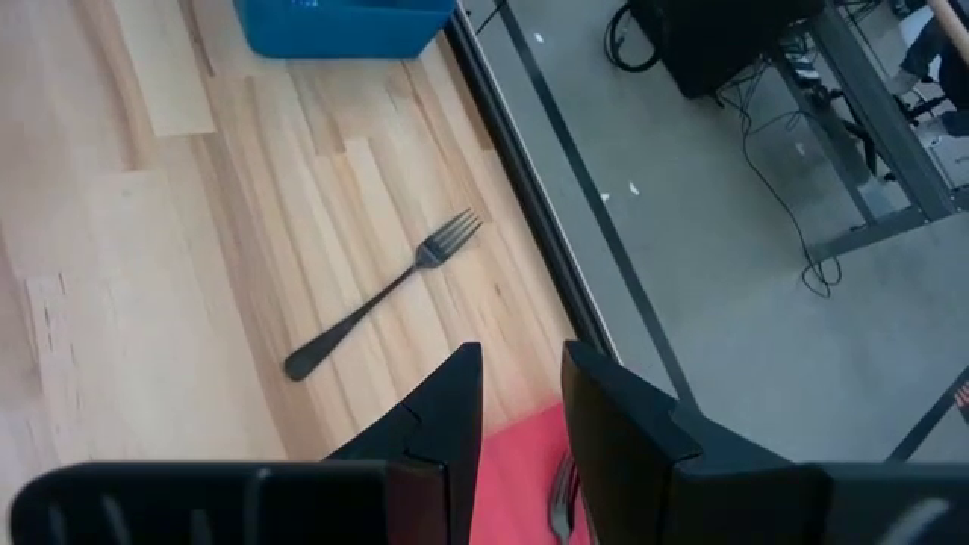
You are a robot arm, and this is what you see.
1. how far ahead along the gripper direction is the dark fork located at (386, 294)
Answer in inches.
10.6 in.
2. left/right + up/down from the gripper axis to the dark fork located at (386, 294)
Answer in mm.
Left 86 mm / down 98 mm.
